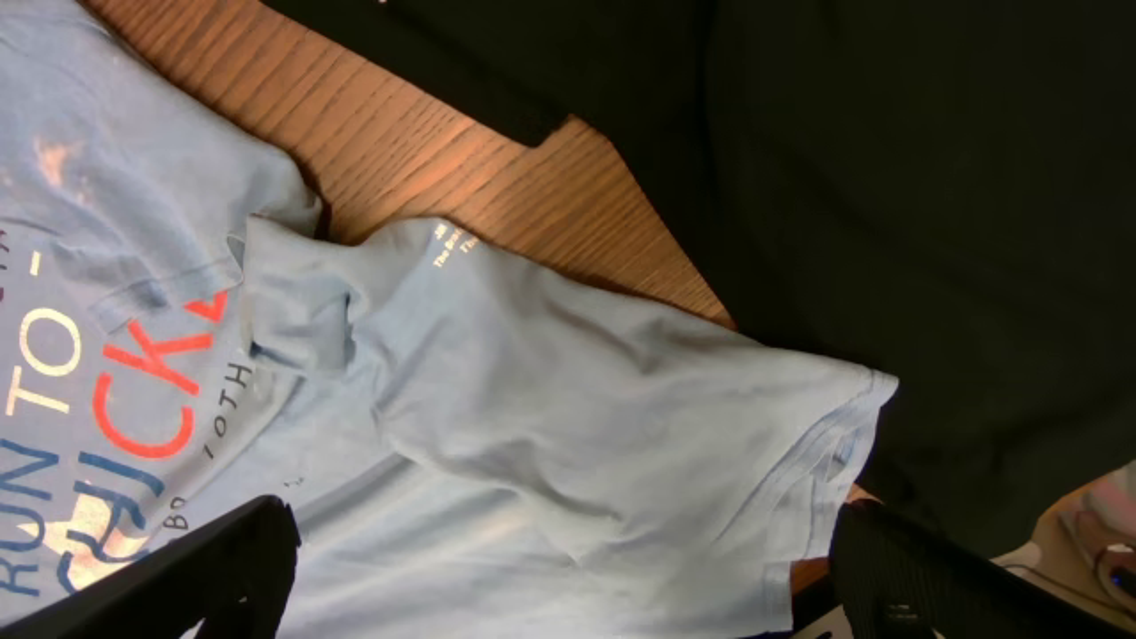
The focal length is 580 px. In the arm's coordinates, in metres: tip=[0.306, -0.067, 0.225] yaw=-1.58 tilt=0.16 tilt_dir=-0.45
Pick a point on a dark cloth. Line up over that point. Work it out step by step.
Dark cloth: pixel (877, 148)
Where the gripper would land: (536, 262)
Error right in the image: about 0.180 m
Error up in the image: about 0.062 m
Image right, in the arm's axes = (cos(yaw), sin(yaw)) = (cos(-1.58), sin(-1.58)) = (-0.009, -1.000)
Image up, in the arm's axes = (-sin(yaw), cos(yaw)) = (1.000, -0.009)
Move = error right * image right + error up * image up = 0.180 * (-0.009, -1.000) + 0.062 * (1.000, -0.009) = (0.060, -0.181) m
Goal = tip + move = (0.306, -0.067) + (0.060, -0.181) = (0.366, -0.248) m
Distance to move = sqrt(0.060^2 + (-0.181)^2) = 0.191 m
Lined up already (within 0.02 m)? 0.191 >= 0.02, so no
